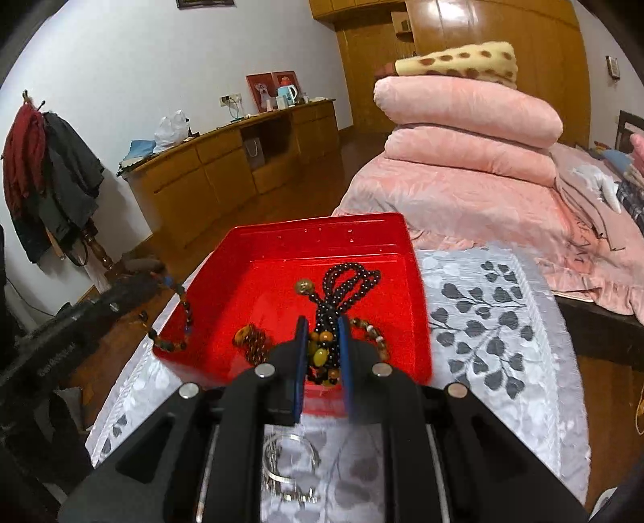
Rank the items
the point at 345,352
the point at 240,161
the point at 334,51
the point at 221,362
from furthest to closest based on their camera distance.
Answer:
the point at 334,51 → the point at 240,161 → the point at 221,362 → the point at 345,352

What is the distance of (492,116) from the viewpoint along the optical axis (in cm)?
50.2

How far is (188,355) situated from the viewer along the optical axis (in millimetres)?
239

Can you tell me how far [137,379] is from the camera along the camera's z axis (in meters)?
0.233

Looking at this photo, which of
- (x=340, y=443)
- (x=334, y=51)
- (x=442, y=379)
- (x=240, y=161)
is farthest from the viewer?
(x=334, y=51)

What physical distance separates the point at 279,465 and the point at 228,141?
1.783m

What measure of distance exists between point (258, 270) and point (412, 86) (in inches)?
28.41

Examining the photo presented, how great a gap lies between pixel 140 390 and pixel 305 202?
1578mm

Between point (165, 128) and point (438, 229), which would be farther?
point (165, 128)

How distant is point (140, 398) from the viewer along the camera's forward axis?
0.691ft

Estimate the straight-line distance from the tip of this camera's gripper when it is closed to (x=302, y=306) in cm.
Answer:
17.4

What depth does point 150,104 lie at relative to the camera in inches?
47.73

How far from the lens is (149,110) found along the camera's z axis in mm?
1222

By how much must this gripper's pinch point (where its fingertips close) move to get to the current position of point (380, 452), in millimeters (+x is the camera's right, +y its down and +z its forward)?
(45, 116, 25)

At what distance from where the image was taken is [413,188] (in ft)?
2.088

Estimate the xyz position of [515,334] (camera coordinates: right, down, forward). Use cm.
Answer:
(20.8, 7.6, 20.0)

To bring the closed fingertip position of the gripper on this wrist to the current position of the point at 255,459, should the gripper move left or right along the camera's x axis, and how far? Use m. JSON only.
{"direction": "left", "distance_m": 0.018}

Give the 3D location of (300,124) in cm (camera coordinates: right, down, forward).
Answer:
(-21.1, -128.1, 200.3)

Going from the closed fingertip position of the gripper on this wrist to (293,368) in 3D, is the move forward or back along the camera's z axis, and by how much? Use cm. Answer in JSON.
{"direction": "back", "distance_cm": 4.7}

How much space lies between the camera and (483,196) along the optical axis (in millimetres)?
554

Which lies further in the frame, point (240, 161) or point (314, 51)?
point (314, 51)

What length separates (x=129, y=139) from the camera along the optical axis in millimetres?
1189

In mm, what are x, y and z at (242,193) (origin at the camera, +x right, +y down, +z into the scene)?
(-596, -520, 1714)

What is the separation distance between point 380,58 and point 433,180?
333.0 centimetres

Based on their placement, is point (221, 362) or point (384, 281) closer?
point (221, 362)

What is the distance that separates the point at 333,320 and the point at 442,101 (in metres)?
0.766

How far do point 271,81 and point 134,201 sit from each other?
6.050ft
